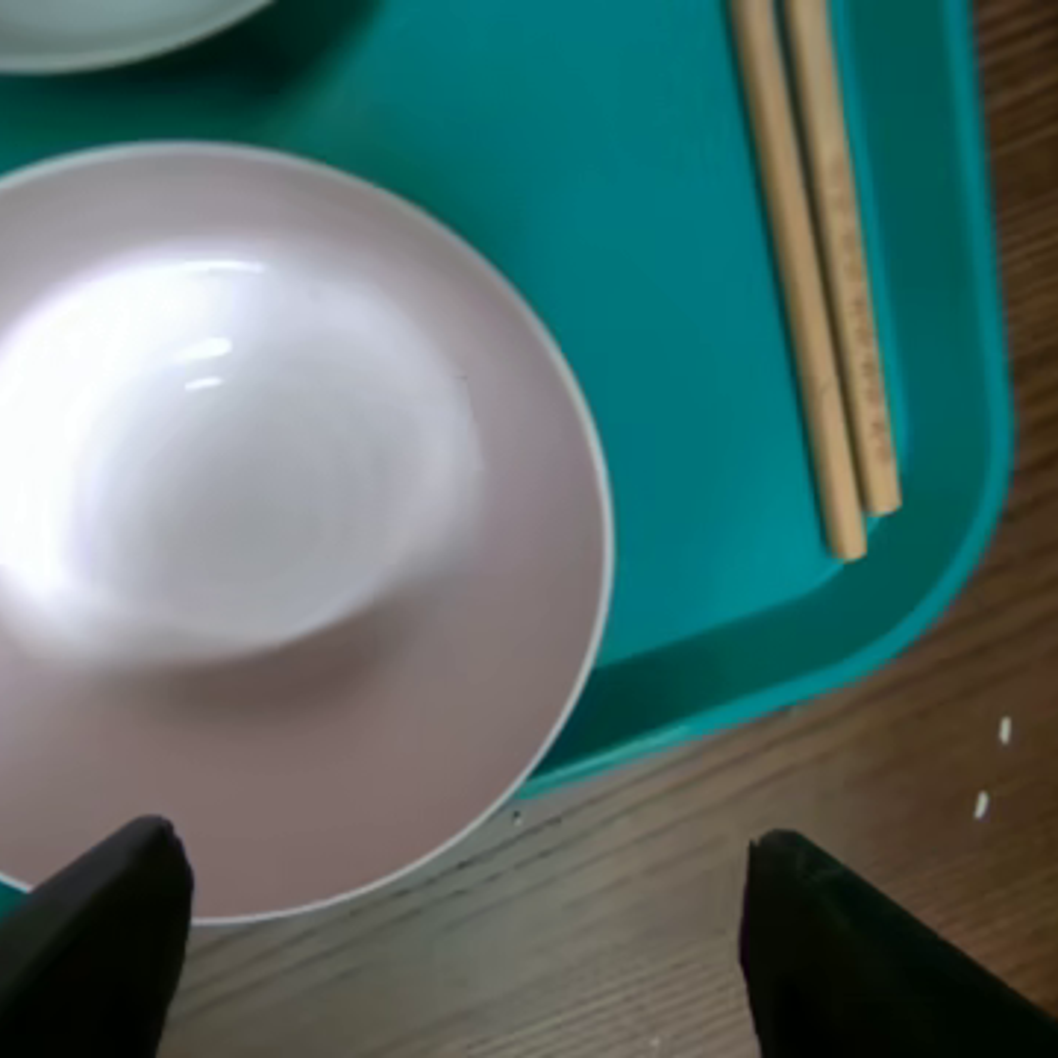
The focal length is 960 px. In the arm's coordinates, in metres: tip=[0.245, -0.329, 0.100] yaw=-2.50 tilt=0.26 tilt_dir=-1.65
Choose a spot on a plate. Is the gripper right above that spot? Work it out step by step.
Plate: at (189, 498)
Spot straight below the gripper: (379, 577)
Gap right in the image ≈ -0.035 m
Gap up in the image ≈ 0.016 m
Image right, in the arm's axes = (cos(yaw), sin(yaw)) = (cos(-2.50), sin(-2.50)) = (-0.801, -0.598)
Image up, in the arm's axes = (-sin(yaw), cos(yaw)) = (0.598, -0.801)
Move = gap right · image right + gap up · image up = -0.035 · (-0.801, -0.598) + 0.016 · (0.598, -0.801) = (0.038, 0.008) m
New position = tip + move = (0.245, -0.329) + (0.038, 0.008) = (0.283, -0.321) m
Length of the move = √(0.038² + 0.008²) = 0.039 m
Lined up (within 0.02 m)? 0.039 ≥ 0.02, so no
